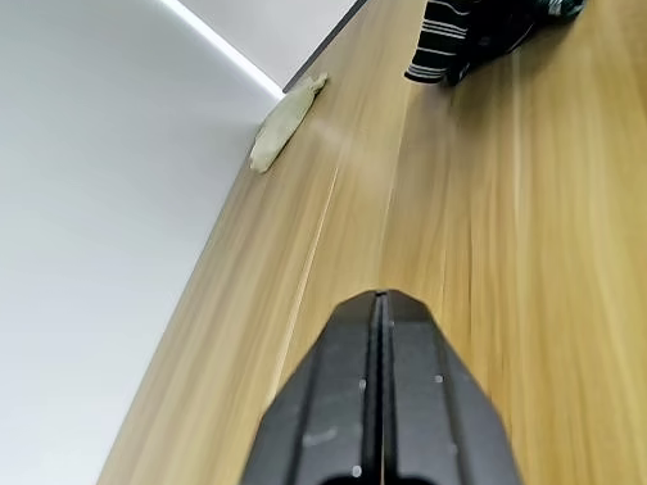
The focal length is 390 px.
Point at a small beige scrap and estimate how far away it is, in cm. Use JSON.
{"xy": [272, 145], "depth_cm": 80.8}
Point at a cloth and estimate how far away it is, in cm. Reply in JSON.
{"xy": [473, 18], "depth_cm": 32.0}
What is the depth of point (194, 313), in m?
0.70
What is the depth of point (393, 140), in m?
0.42
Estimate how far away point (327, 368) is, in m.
0.07
